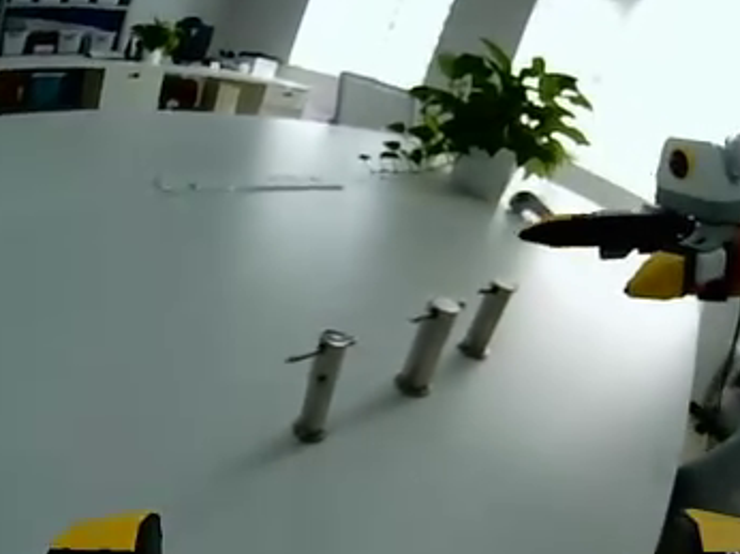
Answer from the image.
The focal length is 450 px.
The offset in depth of pixel [379, 71] relative to the potted plant @ [497, 118] is 252.5 cm.
Pixel [704, 486] has a depth from the camera of 25.4 cm.
Relative to pixel [734, 503], pixel [283, 56] is further back by 397.5 cm.
The distance from the camera to pixel [225, 482] is 18.8 cm.
The actual distance between the potted plant @ [497, 118] and pixel [734, 503] is close to 86.0 cm.
